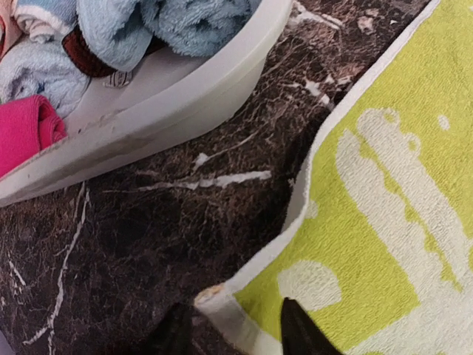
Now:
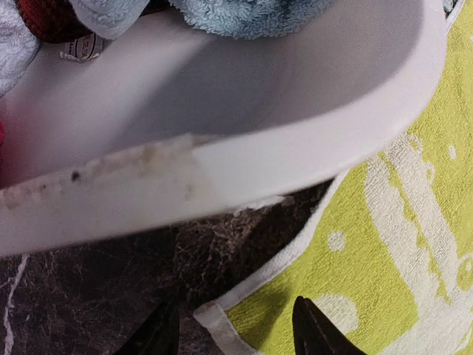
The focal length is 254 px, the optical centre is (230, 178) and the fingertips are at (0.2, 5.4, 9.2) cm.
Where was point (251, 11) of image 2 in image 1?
[219, 34]
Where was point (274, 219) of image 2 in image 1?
[254, 190]
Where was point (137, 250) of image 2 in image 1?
[155, 216]
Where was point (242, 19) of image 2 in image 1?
[214, 41]
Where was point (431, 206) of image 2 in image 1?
[421, 179]
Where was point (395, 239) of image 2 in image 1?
[375, 211]
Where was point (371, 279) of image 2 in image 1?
[350, 249]
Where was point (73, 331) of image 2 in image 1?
[107, 285]
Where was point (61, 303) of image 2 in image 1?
[101, 261]
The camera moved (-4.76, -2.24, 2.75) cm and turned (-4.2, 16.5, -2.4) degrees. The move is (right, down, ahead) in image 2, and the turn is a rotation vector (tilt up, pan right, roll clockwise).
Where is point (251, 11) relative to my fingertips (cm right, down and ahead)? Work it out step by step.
Match in image 1: (219, 34)
Lens distortion: significant, but it mostly cancels in the depth
Corrected for the turn = (219, 34) rotated by (4.2, -16.5, 2.4) degrees = (148, -3)
Shift in x = 148 - 251 = -103 px
Pixels from centre = 148 - 230 = -82 px
Depth = (focal length * move right - pixels from centre * move ahead) / shift = (254 * (-4.76) - (-82) * 2.75) / (-103) = (-1209.04 - (-225.5)) / (-103) = -983.54 / (-103) = 9.5 cm
Right of the camera: about 1.0 cm
Down from the camera: about -7.4 cm
Offset = (right, down, depth) - fingertips = (1.0, -7.4, 9.5) - (0.2, 5.4, 9.2) = (0.8, -12.8, 0.3) cm
Is that point where the fingertips would close? no
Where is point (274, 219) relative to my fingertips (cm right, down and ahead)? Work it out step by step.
Match in image 1: (254, 190)
Lens distortion: small
Corrected for the turn = (254, 190) rotated by (4.2, -16.5, 2.4) degrees = (180, 171)
Shift in x = 180 - 274 = -94 px
Pixels from centre = 180 - 230 = -50 px
Depth = (focal length * move right - pixels from centre * move ahead) / shift = (254 * (-4.76) - (-50) * 2.75) / (-94) = (-1209.04 - (-137.5)) / (-94) = -1071.54 / (-94) = 11.4 cm
Right of the camera = (x - centre x) * depth / focal length = (274 - 230) * 11.4 / 254 = 2.0 cm
Down from the camera = (y - centre y) * depth / focal length = (219 - 178) * 11.4 / 254 = 1.8 cm
Offset = (right, down, depth) - fingertips = (2.0, 1.8, 11.4) - (0.2, 5.4, 9.2) = (1.8, -3.6, 2.2) cm
Is that point where the fingertips would close? no
